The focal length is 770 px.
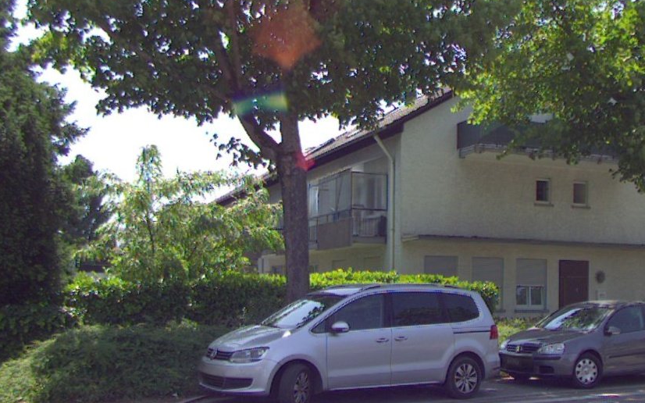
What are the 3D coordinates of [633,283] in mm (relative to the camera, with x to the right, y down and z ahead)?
(11574, 2954, 28336)

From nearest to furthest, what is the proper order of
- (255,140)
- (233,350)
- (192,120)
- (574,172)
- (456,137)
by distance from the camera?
(233,350), (255,140), (192,120), (456,137), (574,172)

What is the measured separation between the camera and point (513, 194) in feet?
87.4

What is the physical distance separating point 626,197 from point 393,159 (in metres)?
9.50

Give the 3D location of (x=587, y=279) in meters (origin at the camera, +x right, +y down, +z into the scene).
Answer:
(9.55, 2.72, 27.52)

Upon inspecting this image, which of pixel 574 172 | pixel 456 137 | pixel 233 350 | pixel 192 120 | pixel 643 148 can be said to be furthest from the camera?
pixel 574 172

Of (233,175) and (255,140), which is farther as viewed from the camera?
(233,175)

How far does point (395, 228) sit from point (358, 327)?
46.5 feet

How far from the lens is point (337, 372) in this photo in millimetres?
10619

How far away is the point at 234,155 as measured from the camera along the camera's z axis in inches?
595

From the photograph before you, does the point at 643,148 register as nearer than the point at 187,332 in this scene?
No

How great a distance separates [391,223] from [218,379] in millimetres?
15388

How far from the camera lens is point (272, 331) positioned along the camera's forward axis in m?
10.4

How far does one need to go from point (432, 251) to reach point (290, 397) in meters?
15.7

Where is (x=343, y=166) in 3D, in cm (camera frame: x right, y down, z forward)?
(81, -121, 2913)

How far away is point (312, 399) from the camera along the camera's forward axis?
10712mm

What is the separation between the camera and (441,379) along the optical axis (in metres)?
11.7

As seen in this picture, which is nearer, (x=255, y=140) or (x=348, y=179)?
(x=255, y=140)

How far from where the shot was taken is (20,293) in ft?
50.8

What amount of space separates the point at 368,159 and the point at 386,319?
53.2 ft

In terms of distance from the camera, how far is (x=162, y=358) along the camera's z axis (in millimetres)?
11795

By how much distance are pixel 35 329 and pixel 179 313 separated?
293 centimetres

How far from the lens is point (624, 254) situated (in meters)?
28.2
